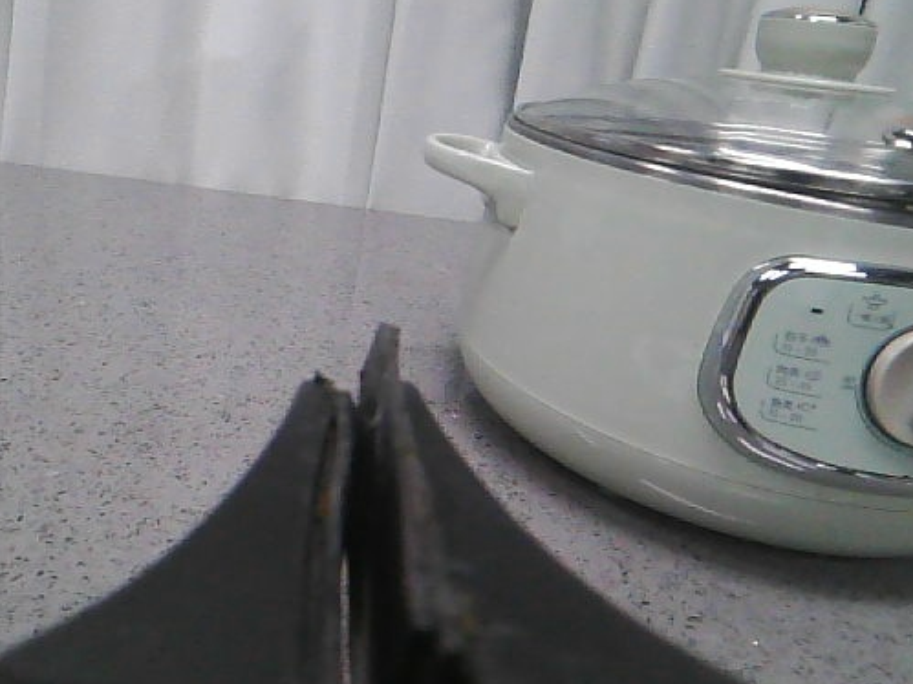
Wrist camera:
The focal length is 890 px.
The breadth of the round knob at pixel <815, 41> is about 2.7 cm.
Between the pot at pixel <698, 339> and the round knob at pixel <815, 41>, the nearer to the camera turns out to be the pot.
